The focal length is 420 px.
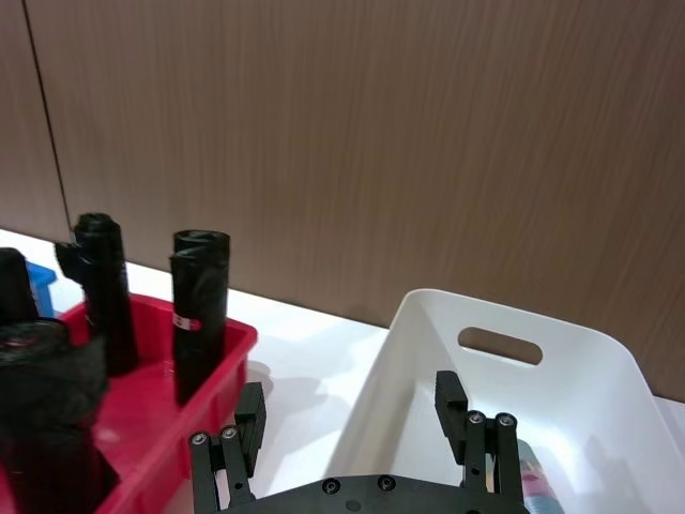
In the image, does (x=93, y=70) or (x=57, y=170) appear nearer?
(x=93, y=70)

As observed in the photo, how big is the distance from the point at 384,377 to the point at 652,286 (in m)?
0.305

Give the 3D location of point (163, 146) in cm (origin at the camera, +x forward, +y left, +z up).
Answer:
(53.4, 22.6, 14.2)

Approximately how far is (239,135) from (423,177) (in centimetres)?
22.1

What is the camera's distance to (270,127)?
484 millimetres

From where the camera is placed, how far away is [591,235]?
429 millimetres

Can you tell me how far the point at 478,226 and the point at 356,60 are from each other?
217 mm

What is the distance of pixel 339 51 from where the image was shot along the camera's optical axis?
42.9cm

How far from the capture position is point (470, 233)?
0.467 meters

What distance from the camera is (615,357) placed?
36.1 centimetres

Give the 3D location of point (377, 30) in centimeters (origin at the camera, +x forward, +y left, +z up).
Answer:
(41.0, -3.6, 22.3)

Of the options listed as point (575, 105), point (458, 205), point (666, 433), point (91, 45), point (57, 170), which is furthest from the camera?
point (57, 170)

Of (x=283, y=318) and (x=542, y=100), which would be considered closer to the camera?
(x=542, y=100)

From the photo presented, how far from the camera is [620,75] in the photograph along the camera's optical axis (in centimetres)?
36.8

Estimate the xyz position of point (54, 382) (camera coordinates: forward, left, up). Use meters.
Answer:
(0.212, 0.146, -0.064)

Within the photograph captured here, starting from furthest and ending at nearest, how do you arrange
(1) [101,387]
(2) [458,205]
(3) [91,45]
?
1. (3) [91,45]
2. (2) [458,205]
3. (1) [101,387]

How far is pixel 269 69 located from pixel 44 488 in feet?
1.351

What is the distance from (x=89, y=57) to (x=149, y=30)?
0.097m

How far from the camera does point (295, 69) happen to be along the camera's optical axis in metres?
0.448

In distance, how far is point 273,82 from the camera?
0.461 m

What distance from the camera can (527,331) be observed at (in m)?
0.393

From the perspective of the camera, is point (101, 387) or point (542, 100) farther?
point (542, 100)

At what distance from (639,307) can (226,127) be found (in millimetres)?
502
